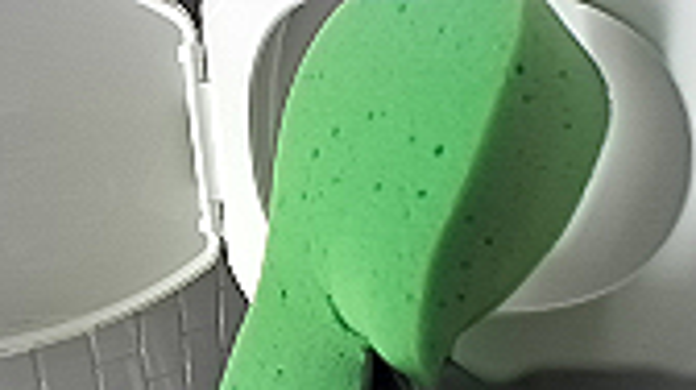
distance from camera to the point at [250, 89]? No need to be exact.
341 mm.
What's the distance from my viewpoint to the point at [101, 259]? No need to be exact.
372 mm.
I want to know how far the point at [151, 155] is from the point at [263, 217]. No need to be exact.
143 mm.
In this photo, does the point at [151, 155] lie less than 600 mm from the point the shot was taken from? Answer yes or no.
Yes.
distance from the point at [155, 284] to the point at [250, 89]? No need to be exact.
236 mm.
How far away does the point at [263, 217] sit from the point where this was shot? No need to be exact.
350 mm.
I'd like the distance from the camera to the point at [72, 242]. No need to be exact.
359 mm.
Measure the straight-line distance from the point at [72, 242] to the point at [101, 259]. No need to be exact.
31 mm.
